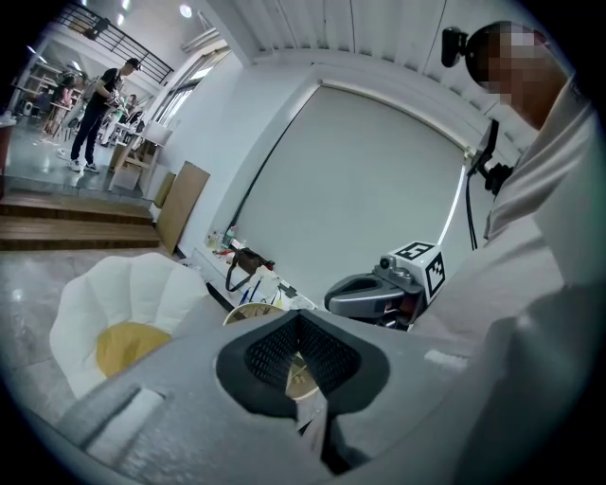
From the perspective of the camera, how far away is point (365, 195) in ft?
3.712

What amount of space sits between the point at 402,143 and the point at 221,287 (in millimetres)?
2191

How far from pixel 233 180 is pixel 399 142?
1.618 m

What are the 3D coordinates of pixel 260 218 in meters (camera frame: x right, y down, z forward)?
(-0.402, -0.225, 1.382)

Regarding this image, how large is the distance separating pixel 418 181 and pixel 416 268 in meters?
1.336

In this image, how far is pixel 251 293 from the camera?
1.109 m

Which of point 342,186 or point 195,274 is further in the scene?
point 342,186

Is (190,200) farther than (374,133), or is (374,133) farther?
(190,200)

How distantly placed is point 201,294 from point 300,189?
1.128 m

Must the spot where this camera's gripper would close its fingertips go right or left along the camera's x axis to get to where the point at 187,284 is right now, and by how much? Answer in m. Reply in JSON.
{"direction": "left", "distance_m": 0.648}

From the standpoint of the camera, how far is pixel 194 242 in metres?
1.281

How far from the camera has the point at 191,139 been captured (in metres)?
1.390

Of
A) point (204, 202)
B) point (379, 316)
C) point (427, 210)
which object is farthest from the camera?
point (204, 202)

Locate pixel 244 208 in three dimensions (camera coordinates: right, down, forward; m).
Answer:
(-0.598, -0.339, 1.436)

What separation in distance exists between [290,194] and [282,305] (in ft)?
3.248

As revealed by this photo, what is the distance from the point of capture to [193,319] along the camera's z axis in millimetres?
590

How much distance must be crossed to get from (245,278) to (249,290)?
10.1 centimetres

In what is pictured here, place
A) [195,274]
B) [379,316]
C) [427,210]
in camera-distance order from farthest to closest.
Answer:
[427,210] → [195,274] → [379,316]

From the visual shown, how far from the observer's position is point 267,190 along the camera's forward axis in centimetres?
137.6

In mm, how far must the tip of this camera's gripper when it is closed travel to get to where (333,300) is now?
76

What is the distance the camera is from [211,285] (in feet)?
3.983

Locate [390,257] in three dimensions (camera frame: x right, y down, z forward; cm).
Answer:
(15.1, 2.8, 21.8)

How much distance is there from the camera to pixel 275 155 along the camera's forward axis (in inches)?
53.93

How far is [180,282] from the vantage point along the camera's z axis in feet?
2.105

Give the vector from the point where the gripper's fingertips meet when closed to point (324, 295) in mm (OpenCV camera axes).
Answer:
(191, 418, 1077)

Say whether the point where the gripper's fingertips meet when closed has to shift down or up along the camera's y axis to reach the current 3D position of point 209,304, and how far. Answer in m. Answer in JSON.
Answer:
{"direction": "down", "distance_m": 0.298}
